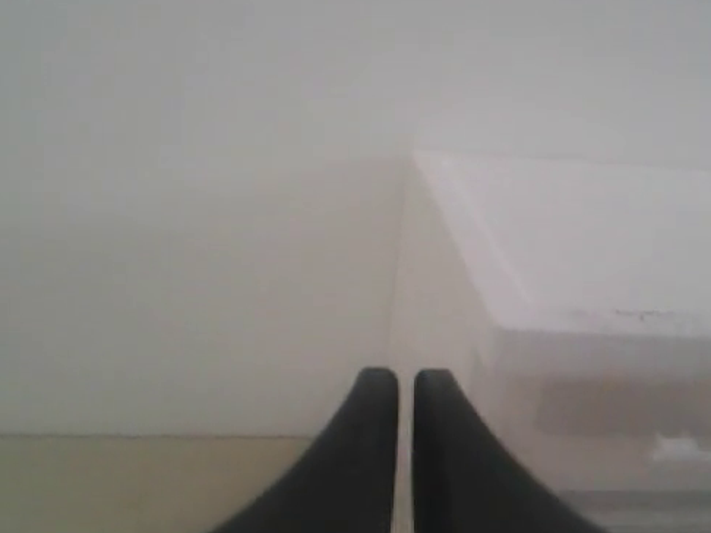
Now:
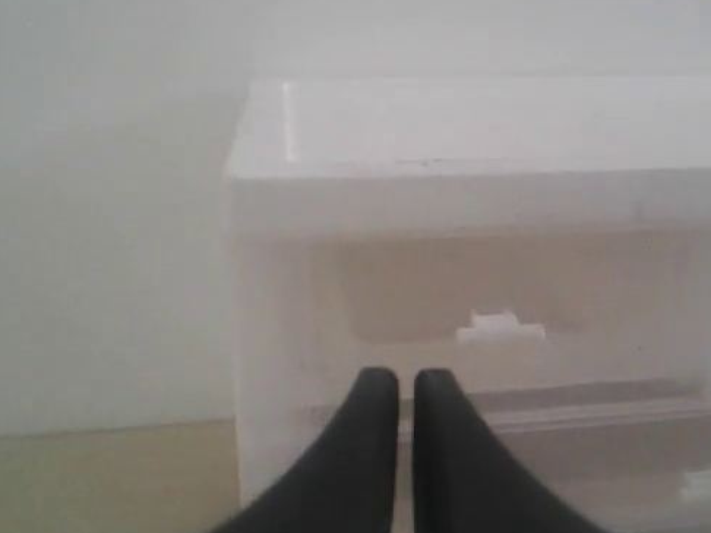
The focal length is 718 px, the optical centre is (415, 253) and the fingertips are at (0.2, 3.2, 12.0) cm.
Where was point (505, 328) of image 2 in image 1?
[688, 453]
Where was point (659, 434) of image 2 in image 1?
out of view
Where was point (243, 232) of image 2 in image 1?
[503, 368]
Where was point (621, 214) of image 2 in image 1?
out of view
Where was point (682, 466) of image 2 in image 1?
out of view
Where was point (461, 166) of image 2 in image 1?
[673, 324]
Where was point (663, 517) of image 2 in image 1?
out of view
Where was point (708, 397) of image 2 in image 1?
out of view
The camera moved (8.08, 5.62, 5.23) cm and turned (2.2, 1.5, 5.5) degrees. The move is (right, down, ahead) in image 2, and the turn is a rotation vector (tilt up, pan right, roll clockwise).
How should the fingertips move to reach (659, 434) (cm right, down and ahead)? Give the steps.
Same point in image 1: out of view, so can't triangulate
Depth: about 28.0 cm
Right of the camera = (x - centre x) * depth / focal length = (659 - 415) * 28.0 / 718 = 9.5 cm
Down from the camera = (y - centre y) * depth / focal length = (434 - 253) * 28.0 / 718 = 7.1 cm
Offset = (right, down, depth) - fingertips = (9.5, 7.1, 28.0) - (0.2, 3.2, 12.0) = (9.3, 3.9, 16.0) cm
If I closed now, would that point be between the fingertips? no
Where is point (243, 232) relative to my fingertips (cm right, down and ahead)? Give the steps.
Same point in image 1: (503, 368)
Lens distortion: small
Corrected for the turn = (503, 368) rotated by (-2.2, -1.5, -5.5) degrees = (496, 388)
Parallax in x = 496 - 243 = 253 px
Pixels from centre = 496 - 415 = 81 px
Depth = (focal length * move right - pixels from centre * move ahead) / parallax = (718 * 8.08 - 81 * 5.23) / 253 = (5801.44 - 423.63) / 253 = 5377.81 / 253 = 21.3 cm
Right of the camera = (x - centre x) * depth / focal length = (243 - 415) * 21.3 / 718 = -5.1 cm
Down from the camera = (y - centre y) * depth / focal length = (232 - 253) * 21.3 / 718 = -0.6 cm
Offset = (right, down, depth) - fingertips = (-5.1, -0.6, 21.3) - (0.2, 3.2, 12.0) = (-5.3, -3.8, 9.3) cm
If I closed now, would that point be between the fingertips? no
